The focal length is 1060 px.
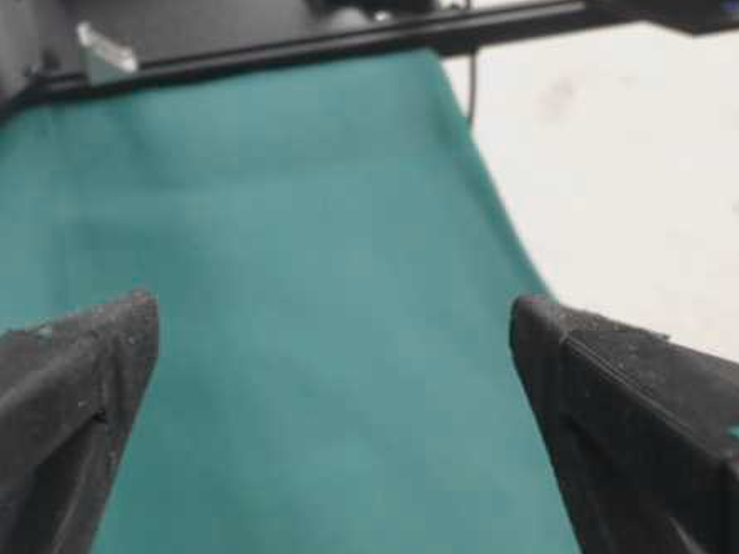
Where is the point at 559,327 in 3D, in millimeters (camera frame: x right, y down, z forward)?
(26, 7, 145)

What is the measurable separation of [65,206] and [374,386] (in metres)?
0.206

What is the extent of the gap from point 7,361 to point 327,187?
1.580 feet

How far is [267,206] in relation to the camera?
585 millimetres

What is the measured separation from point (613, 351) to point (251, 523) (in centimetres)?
33.8

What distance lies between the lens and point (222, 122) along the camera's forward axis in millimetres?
635

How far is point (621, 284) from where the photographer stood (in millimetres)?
1653

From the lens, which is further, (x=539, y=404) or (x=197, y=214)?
(x=197, y=214)

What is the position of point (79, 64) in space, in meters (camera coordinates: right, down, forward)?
(-0.183, -0.135, 0.663)

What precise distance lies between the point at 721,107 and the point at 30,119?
164.2cm

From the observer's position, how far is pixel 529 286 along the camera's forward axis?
0.551m

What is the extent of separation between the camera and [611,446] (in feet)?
0.424

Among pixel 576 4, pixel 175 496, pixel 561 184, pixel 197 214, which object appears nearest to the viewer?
pixel 175 496

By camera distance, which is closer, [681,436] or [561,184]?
[681,436]

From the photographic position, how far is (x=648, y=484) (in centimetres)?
11.8

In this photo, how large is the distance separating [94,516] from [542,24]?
64.7cm

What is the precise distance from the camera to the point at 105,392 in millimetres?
136

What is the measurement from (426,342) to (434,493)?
86 mm

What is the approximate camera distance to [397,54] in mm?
695

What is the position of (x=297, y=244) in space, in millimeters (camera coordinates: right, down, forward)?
(-38, -17, 564)

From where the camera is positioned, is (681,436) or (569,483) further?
(569,483)

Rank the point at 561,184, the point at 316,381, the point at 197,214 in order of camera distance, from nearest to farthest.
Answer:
the point at 316,381 → the point at 197,214 → the point at 561,184

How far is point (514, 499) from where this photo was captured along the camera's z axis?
458mm
